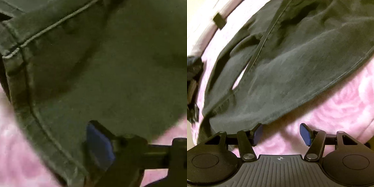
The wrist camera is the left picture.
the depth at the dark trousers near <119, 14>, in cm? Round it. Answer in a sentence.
Relative to the camera, the dark trousers near <119, 14> sits at a depth of 24 centimetres.
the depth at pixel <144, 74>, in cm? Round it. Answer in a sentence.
Relative to the camera, pixel <144, 74> sits at a depth of 22 centimetres.
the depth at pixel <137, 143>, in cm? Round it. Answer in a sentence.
Relative to the camera, pixel <137, 143> sits at a depth of 10 centimetres.
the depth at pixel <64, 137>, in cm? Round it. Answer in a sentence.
Relative to the camera, pixel <64, 137> sits at a depth of 19 centimetres.
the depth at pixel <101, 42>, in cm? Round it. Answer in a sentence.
Relative to the camera, pixel <101, 42> sits at a depth of 22 centimetres.
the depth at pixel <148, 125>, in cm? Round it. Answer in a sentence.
Relative to the camera, pixel <148, 125> sits at a depth of 21 centimetres.
